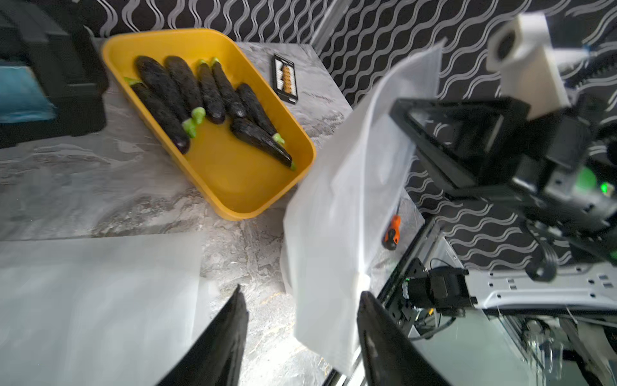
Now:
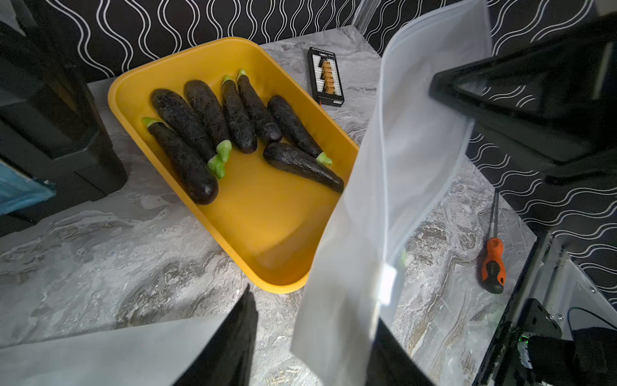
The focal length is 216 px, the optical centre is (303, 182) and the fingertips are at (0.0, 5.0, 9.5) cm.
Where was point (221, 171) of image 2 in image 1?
[193, 132]
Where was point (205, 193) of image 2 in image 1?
[180, 145]
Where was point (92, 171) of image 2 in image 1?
[87, 106]
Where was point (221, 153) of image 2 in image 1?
[196, 116]
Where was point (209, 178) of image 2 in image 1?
[184, 135]
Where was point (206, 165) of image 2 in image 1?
[181, 124]
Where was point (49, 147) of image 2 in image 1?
[69, 74]
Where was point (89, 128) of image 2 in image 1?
[98, 70]
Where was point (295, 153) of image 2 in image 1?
[256, 129]
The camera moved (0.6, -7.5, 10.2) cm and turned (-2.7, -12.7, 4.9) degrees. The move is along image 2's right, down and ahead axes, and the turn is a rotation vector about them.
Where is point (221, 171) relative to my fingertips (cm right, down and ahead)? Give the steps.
In image 1: (193, 132)
Lens distortion: small, but non-square pixels can throw off triangulation
Depth ≈ 31.9 cm
Right of the camera = (x - centre x) * depth / focal length = (221 - 303) * 31.9 / 216 = -12.1 cm
Down from the camera = (y - centre y) * depth / focal length = (171 - 182) * 31.9 / 216 = -1.6 cm
From the fingertips = (right, down, depth) - fingertips = (-12.1, -1.6, 31.9) - (0.0, 5.0, 9.5) = (-12.1, -6.6, 22.4) cm
If I closed now, would that point be between the fingertips? no
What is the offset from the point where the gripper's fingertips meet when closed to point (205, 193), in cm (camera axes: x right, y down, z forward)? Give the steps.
In image 1: (180, 145)
Lens distortion: small, but non-square pixels can throw off triangulation
Depth ≈ 29.0 cm
Right of the camera ≈ -13.3 cm
Down from the camera ≈ 1.4 cm
From the fingertips = (right, down, depth) - fingertips = (-13.3, 1.4, 29.0) - (0.0, 5.0, 9.5) = (-13.3, -3.6, 19.5) cm
If I closed now, would that point be between the fingertips? no
